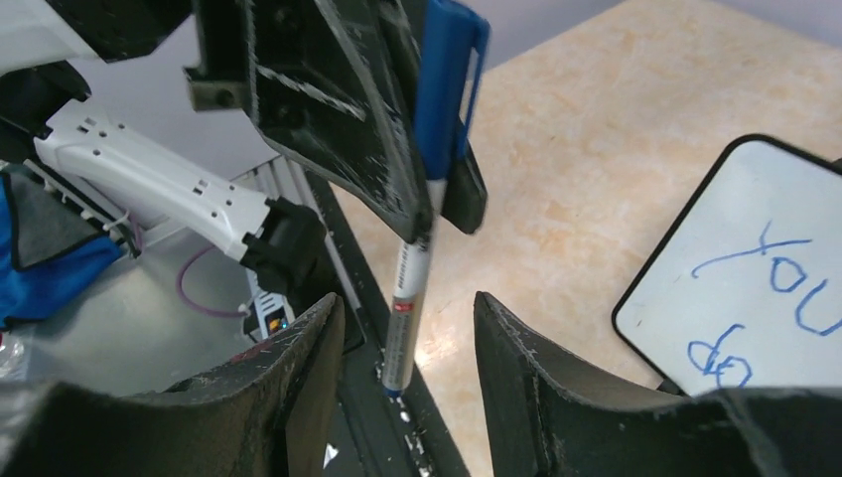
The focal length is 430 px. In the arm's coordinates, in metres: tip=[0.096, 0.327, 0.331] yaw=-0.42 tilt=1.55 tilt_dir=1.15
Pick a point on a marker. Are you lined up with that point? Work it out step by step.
Marker: at (457, 30)
Spot straight below the gripper: (409, 300)
Error right in the image: about 0.031 m
Error up in the image: about 0.014 m
Image right, in the arm's axes = (cos(yaw), sin(yaw)) = (cos(-0.42), sin(-0.42)) = (0.913, -0.408)
Image up, in the arm's axes = (-sin(yaw), cos(yaw)) = (0.408, 0.913)
Move = error right * image right + error up * image up = 0.031 * (0.913, -0.408) + 0.014 * (0.408, 0.913) = (0.034, 0.000) m
Target = tip + move = (0.096, 0.327) + (0.034, 0.000) = (0.130, 0.327) m
Length of the move = sqrt(0.034^2 + 0.000^2) = 0.034 m
Lined up (within 0.02 m)? 0.034 >= 0.02, so no
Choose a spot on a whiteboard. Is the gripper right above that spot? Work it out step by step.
Whiteboard: at (729, 308)
Spot straight below the gripper: (409, 300)
Error right in the image: about 0.203 m
Error up in the image: about 0.091 m
Image right, in the arm's axes = (cos(yaw), sin(yaw)) = (cos(-0.42), sin(-0.42)) = (0.913, -0.408)
Image up, in the arm's axes = (-sin(yaw), cos(yaw)) = (0.408, 0.913)
Move = error right * image right + error up * image up = 0.203 * (0.913, -0.408) + 0.091 * (0.408, 0.913) = (0.222, 0.000) m
Target = tip + move = (0.096, 0.327) + (0.222, 0.000) = (0.318, 0.327) m
Length of the move = sqrt(0.222^2 + 0.000^2) = 0.222 m
Lined up (within 0.02 m)? 0.222 >= 0.02, so no
